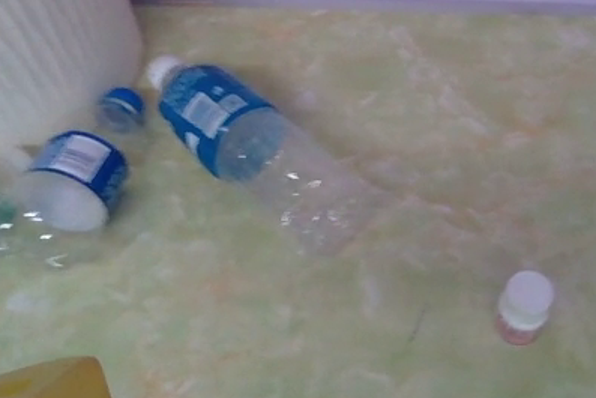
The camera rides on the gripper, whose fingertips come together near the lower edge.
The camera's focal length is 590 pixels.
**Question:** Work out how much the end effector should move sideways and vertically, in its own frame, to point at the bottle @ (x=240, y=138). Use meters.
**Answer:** 0.100 meters left, 0.088 meters down.

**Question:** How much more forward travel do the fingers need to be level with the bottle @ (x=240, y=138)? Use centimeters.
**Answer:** 29.8 centimeters.

